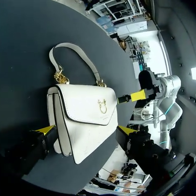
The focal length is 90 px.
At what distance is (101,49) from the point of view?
34.2 centimetres

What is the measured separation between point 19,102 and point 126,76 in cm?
75.0

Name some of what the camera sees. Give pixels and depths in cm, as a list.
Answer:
- bag (90, 118): 15.0 cm

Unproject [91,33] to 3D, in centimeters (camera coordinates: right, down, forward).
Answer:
(-1.8, -26.9, 28.6)

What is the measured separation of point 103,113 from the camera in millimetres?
191

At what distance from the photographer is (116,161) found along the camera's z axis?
2789 mm

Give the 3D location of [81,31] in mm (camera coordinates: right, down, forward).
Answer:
(-49, -235, 234)

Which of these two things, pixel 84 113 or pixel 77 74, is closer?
pixel 84 113

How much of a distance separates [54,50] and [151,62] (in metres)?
5.97

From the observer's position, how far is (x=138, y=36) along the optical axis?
3933 millimetres

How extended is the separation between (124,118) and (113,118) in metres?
0.37

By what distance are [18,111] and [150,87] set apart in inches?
14.94

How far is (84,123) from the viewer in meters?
0.14

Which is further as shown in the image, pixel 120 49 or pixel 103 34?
pixel 120 49

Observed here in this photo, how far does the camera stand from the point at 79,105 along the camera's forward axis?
0.13 metres

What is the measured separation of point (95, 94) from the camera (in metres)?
0.18

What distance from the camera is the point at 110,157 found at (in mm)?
2302

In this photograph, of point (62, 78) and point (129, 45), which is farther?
point (129, 45)
